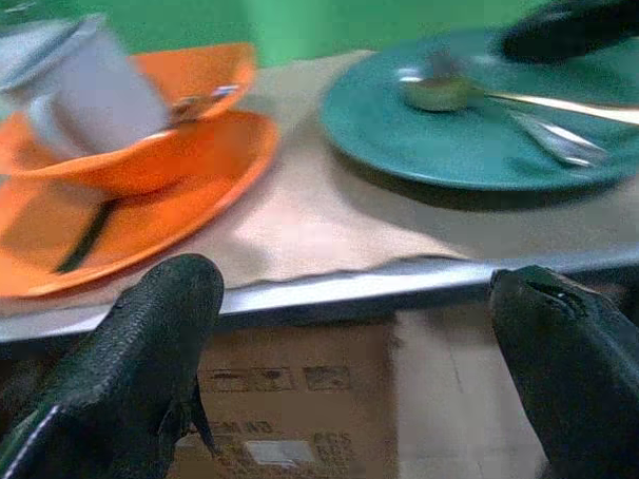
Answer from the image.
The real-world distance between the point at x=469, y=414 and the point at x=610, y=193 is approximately 0.685 metres.
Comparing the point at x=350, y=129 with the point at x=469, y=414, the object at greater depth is the point at x=469, y=414.
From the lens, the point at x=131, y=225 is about 0.276 metres away.
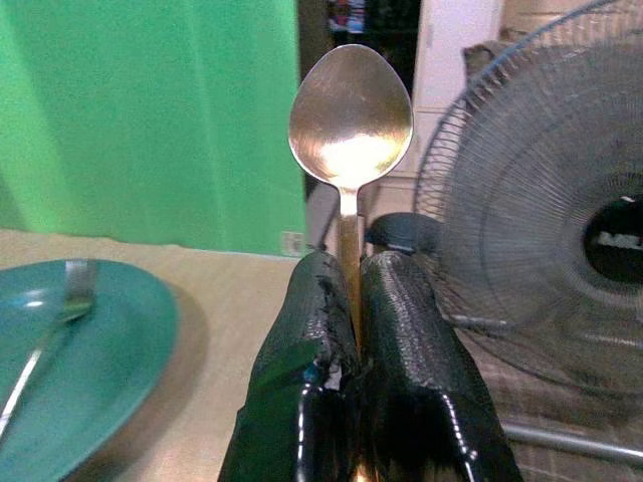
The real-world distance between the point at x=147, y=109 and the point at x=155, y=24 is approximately 0.071 metres.
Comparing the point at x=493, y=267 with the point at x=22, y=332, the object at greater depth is the point at x=493, y=267.
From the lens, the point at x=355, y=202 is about 0.120 metres away.
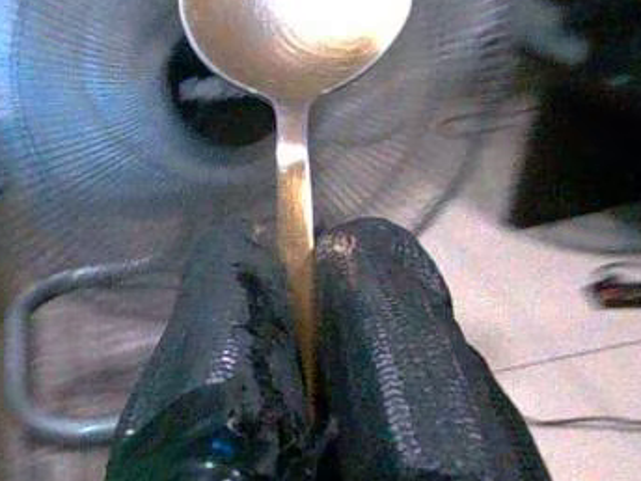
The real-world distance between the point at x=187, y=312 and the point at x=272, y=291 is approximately 0.009 metres.
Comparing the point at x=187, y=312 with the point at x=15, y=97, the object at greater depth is the point at x=15, y=97.
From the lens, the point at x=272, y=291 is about 0.078 metres away.
